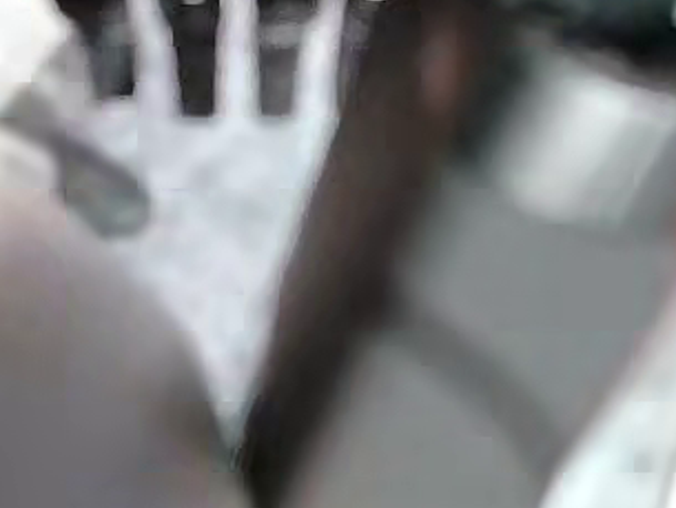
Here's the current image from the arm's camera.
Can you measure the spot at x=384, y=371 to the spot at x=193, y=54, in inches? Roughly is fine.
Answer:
4 inches.
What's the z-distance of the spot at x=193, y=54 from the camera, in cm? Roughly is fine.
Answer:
15 centimetres.
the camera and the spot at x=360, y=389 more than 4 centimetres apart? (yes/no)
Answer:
Yes.
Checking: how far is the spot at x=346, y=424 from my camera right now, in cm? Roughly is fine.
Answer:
7 centimetres.
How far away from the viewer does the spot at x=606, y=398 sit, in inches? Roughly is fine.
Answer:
3 inches.
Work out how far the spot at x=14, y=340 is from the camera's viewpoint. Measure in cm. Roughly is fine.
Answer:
7 centimetres.
